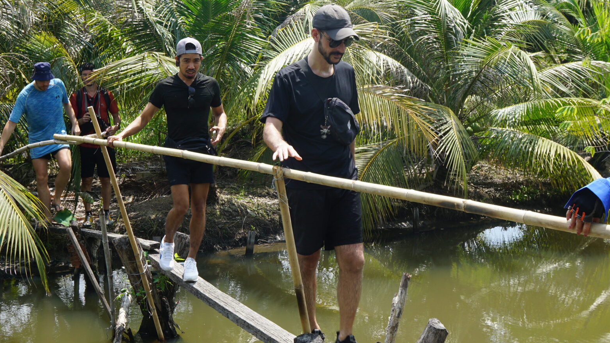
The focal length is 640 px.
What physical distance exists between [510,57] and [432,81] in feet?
4.92

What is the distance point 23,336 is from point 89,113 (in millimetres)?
2499

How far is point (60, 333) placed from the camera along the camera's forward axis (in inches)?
227

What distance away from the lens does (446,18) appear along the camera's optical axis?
9.64 meters

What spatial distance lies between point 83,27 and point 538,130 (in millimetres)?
6877

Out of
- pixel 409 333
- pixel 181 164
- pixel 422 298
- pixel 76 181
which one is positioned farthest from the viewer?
pixel 76 181

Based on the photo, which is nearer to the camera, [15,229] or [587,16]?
[15,229]

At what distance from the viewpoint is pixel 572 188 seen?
380 inches

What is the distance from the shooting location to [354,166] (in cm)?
379

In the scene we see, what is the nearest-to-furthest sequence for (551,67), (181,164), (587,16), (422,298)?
(181,164) → (422,298) → (551,67) → (587,16)

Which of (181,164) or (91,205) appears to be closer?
(181,164)

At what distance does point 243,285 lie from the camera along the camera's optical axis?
743cm

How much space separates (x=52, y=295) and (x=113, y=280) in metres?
0.71

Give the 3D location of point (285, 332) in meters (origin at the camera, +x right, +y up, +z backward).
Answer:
(-0.12, -0.96, -3.78)

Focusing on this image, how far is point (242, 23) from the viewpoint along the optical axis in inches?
331

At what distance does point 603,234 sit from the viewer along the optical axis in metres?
2.04

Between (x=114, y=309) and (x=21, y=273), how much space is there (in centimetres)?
277

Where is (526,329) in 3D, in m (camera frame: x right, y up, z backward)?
(2.05, -1.47, -6.04)

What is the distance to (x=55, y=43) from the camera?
8.29 metres

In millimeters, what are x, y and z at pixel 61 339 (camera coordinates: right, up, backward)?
(-2231, -1539, -5624)

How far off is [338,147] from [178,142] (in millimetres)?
1657

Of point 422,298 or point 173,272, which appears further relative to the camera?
point 422,298

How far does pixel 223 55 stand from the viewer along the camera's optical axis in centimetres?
842
